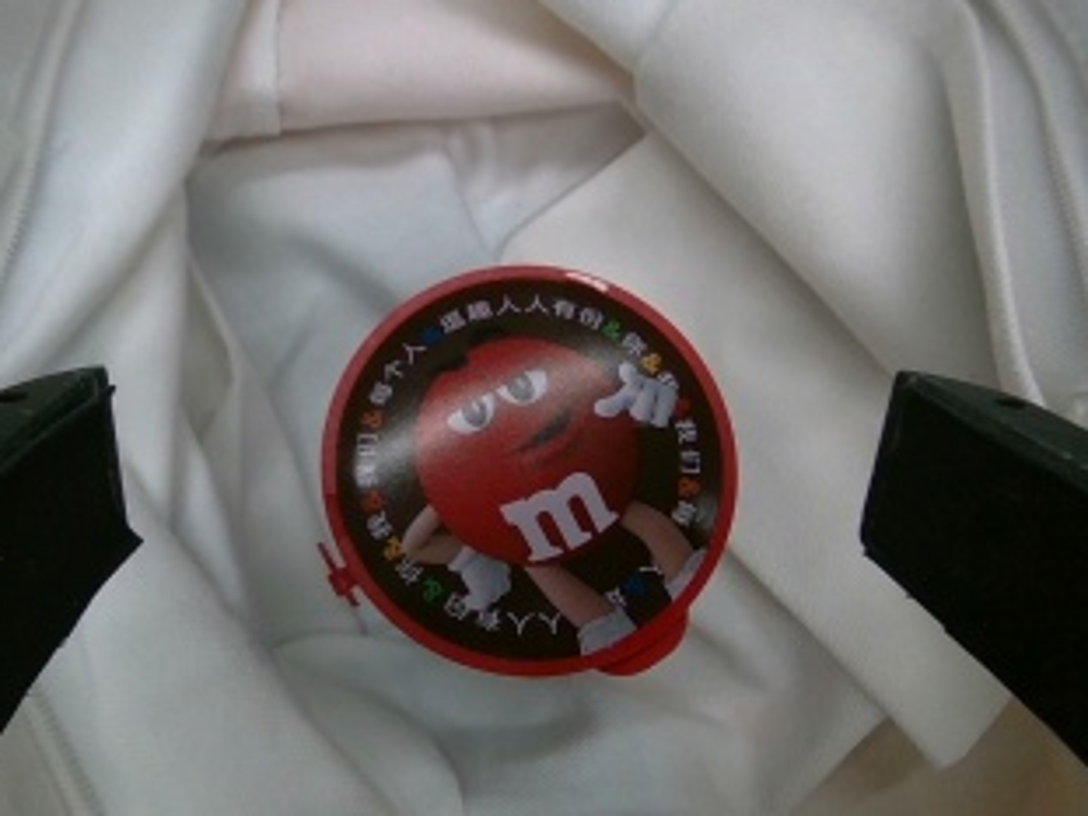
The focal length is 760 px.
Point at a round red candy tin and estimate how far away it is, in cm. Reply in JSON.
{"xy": [530, 439], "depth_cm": 11.5}
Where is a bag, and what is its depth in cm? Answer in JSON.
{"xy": [166, 169], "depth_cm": 16.0}
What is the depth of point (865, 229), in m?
0.162
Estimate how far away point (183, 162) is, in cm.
16.3
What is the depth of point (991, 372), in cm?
16.1
